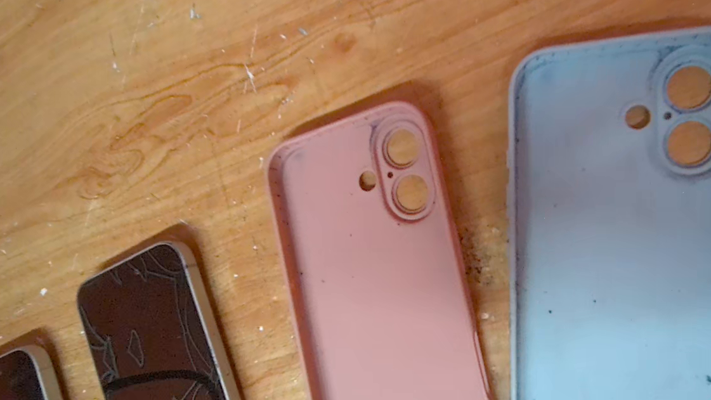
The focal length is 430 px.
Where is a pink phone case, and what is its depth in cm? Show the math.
Position in the image: (389, 347)
Edge pixels: (298, 336), (468, 299)
Span in the image = √((468 − 298)² + (336 − 299)²) = 174 px
Physical span ≈ 7.4 cm
Distance from the camera = focal length × physical span ÷ span in the image = 430 × 7.4 ÷ 174 = 18.3 cm
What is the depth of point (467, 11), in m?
0.17
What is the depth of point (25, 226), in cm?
23.5
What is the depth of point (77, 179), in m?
0.22
